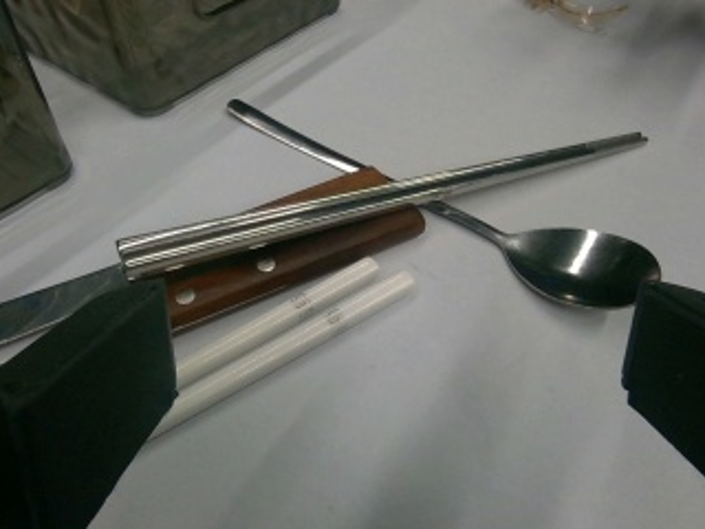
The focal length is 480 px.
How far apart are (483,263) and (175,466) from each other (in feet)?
0.398

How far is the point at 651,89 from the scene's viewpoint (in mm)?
268

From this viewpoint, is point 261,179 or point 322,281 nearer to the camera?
point 322,281

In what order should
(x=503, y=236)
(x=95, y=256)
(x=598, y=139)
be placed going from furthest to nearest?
(x=598, y=139)
(x=503, y=236)
(x=95, y=256)

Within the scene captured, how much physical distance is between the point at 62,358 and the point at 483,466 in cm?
11.2

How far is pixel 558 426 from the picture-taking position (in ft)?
0.468

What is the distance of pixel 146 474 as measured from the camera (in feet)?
0.404

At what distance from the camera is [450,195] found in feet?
0.614

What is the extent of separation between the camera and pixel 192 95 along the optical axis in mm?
220

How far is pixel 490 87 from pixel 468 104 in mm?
24

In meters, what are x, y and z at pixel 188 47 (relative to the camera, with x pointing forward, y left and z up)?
(0.204, 0.070, 0.093)

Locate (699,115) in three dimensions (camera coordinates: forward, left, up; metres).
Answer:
(0.256, -0.188, 0.081)

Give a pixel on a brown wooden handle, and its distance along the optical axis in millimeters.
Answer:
[267,265], 154 millimeters

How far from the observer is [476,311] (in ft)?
0.540

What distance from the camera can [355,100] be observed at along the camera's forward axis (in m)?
0.232

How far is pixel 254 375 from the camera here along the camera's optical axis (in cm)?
14.1

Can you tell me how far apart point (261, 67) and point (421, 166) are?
0.100m

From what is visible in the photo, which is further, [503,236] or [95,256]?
[503,236]
